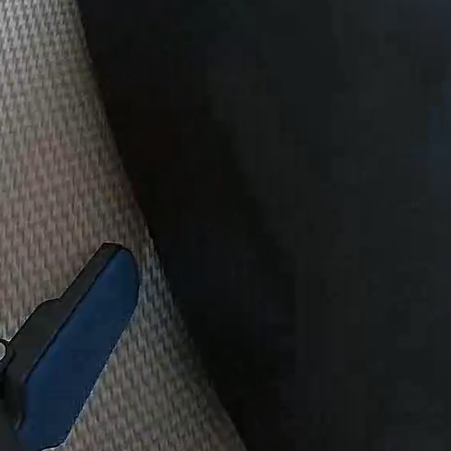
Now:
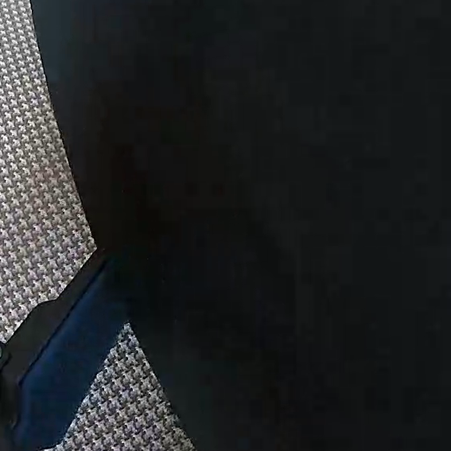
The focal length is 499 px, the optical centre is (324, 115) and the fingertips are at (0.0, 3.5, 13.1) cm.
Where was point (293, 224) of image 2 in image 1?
[291, 226]
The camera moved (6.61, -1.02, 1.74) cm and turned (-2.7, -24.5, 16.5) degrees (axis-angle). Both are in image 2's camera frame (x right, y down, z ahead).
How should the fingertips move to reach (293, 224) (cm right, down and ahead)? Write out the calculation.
In image 1: (291, 226)
Lens distortion: small
Without the rotation = (291, 226) rotated by (2.7, 24.5, -16.5) degrees = (542, 182)
Disparity in x = 542 - 293 = 249 px
Pixels from centre = 542 - 324 = 218 px
Depth = (focal length × move right - pixels from centre × move ahead) / disparity = (499 × 6.61 - 218 × 1.74) / 249 = (3298.39 - 379.32) / 249 = 2919.07 / 249 = 11.7 cm
Right of the camera = (x - centre x) × depth / focal length = (293 - 324) × 11.7 / 499 = -0.7 cm
Down from the camera = (y - centre y) × depth / focal length = (224 - 115) × 11.7 / 499 = 2.6 cm
Offset = (right, down, depth) - fingertips = (-0.7, 2.6, 11.7) - (0.0, 3.5, 13.1) = (-0.7, -0.9, -1.4) cm
Between the fingers? maybe
